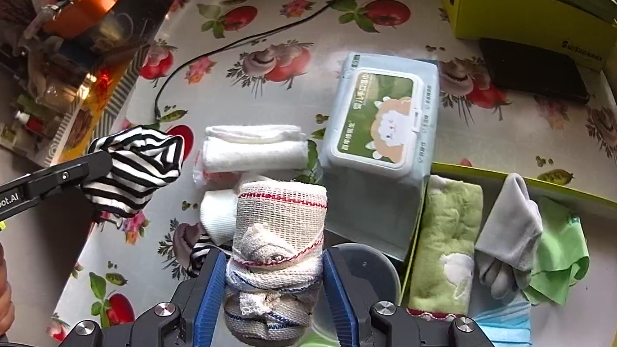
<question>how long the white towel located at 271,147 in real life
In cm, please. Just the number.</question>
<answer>10.2</answer>
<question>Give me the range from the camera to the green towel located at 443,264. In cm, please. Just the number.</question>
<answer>16.6</answer>
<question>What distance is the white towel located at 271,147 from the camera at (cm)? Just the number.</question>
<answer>26.3</answer>
